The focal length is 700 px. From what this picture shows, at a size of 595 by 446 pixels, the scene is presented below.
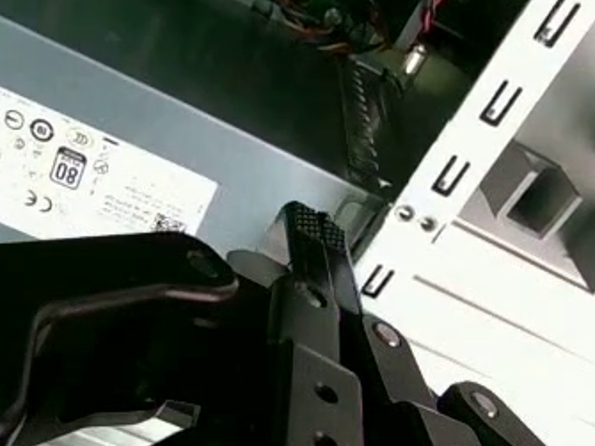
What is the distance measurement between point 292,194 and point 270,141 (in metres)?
0.017

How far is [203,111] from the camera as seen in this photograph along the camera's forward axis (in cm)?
20.1

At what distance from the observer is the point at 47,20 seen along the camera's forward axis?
201mm

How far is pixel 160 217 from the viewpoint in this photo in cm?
21.5

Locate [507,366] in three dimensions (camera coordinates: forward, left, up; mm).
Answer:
(438, -130, -90)

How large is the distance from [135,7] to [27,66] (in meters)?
0.066

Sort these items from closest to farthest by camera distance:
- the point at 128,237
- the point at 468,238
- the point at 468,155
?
the point at 128,237
the point at 468,155
the point at 468,238

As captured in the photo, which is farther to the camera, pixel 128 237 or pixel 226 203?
pixel 226 203

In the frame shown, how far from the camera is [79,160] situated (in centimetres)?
20.6

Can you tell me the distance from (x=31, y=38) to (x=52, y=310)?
0.417 ft

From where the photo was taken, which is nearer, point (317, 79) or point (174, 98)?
point (174, 98)

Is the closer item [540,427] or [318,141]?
[318,141]

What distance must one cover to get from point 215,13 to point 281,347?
21.8 cm

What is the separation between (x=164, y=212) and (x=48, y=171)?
0.036 meters

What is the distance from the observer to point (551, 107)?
35.7 centimetres

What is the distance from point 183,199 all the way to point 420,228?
0.229ft

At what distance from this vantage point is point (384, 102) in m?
0.300

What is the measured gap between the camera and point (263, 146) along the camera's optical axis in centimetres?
20.4

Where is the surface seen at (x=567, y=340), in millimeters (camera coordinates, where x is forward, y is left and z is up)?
(428, -163, -71)

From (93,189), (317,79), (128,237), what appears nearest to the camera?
(128,237)

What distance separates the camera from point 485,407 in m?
0.119

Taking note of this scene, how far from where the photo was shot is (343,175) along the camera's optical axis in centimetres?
21.2

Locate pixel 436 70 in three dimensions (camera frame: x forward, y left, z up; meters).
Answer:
(0.268, -0.051, 0.056)
